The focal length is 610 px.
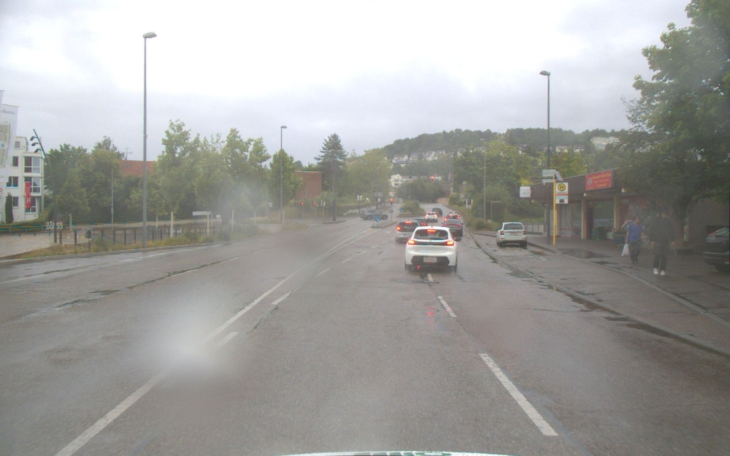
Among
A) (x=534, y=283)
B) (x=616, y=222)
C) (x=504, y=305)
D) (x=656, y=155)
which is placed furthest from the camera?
(x=616, y=222)

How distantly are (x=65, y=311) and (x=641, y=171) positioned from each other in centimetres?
2568

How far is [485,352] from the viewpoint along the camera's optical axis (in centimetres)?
741

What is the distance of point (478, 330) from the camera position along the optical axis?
9.04 metres

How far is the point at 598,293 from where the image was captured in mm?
14292

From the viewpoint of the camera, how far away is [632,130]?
95.3ft

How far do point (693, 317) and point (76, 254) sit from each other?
21985 mm

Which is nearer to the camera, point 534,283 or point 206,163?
point 534,283

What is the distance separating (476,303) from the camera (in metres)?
12.0

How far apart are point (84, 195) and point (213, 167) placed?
1792 inches

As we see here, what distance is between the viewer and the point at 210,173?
3911cm

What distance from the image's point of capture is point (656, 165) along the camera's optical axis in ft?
90.9

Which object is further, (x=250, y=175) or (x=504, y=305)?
(x=250, y=175)

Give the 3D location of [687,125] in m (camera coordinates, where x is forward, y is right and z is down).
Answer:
(22.11, 11.41, -3.41)

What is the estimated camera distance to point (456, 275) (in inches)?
718

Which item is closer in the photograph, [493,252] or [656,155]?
[656,155]

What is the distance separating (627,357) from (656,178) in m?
22.1

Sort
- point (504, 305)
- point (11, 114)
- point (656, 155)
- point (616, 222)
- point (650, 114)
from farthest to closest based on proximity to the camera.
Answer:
point (616, 222)
point (11, 114)
point (656, 155)
point (650, 114)
point (504, 305)

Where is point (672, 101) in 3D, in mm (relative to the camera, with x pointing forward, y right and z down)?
(22703, 11154, -4339)

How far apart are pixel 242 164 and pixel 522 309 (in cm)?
3443

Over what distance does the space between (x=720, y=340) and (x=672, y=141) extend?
16.1m

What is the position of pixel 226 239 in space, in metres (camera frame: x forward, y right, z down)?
(37.31, -8.81, 0.89)

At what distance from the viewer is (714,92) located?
2094 cm
